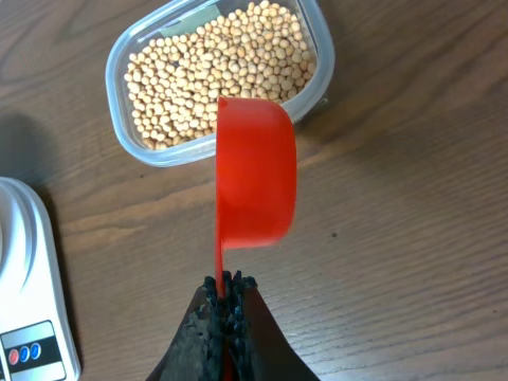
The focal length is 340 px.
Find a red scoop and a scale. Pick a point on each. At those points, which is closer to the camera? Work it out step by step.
Red scoop: at (256, 137), depth ≈ 10.2 cm
Scale: at (10, 344), depth ≈ 32.5 cm
Compare the depths: 10.2 < 32.5
Closer: red scoop
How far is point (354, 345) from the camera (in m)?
0.242
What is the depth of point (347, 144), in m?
0.264
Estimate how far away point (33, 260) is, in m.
0.325
